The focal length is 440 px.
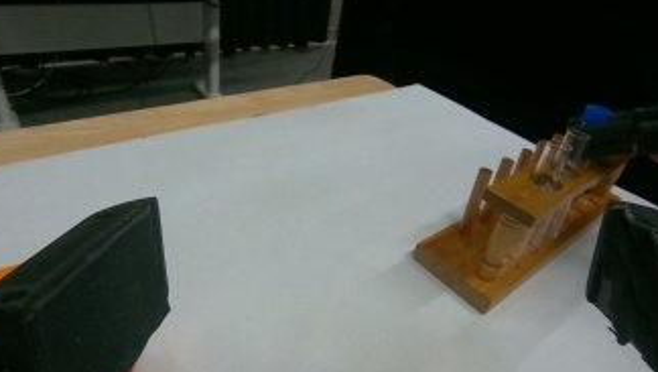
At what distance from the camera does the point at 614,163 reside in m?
0.333

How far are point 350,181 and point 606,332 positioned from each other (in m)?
0.232

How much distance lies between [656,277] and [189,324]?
0.242m

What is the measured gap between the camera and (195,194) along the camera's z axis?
361mm

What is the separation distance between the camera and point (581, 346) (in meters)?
0.286

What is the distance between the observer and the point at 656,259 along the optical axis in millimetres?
68

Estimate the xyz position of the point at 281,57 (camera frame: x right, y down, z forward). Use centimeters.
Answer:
(-26.6, -71.4, 249.3)

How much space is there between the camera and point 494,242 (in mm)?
290

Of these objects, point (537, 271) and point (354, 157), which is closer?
point (537, 271)

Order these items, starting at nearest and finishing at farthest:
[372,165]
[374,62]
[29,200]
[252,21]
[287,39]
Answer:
[29,200]
[372,165]
[374,62]
[252,21]
[287,39]

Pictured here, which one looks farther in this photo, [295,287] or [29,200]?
[29,200]

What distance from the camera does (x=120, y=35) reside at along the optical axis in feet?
5.377

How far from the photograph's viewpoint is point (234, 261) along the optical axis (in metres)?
0.306

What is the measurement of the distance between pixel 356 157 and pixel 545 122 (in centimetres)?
73.9

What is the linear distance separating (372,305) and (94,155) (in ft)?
0.897

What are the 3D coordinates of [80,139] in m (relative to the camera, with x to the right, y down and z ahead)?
(-0.245, -0.046, 0.438)

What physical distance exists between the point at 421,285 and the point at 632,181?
731mm

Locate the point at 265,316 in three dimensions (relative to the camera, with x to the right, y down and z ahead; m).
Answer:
(-0.040, 0.081, 0.272)

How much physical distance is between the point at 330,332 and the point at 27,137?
1.183 ft

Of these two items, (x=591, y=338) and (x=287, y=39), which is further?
(x=287, y=39)

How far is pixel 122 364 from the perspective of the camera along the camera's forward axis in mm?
74

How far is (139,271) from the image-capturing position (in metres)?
0.078

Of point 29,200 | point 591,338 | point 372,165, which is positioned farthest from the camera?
point 372,165
